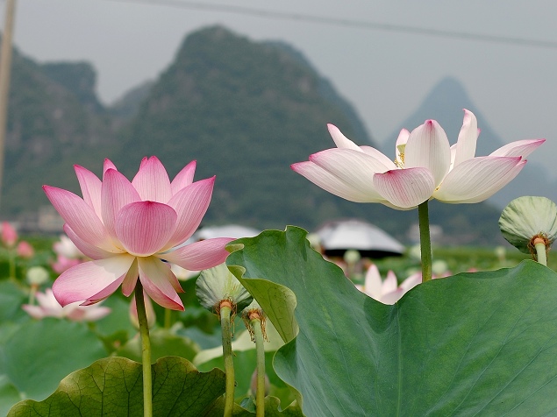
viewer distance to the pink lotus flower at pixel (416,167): 99 cm
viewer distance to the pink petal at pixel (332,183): 102 cm
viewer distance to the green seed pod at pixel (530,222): 105 cm
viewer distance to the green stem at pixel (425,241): 99 cm
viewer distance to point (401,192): 99 cm
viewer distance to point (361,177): 102 cm
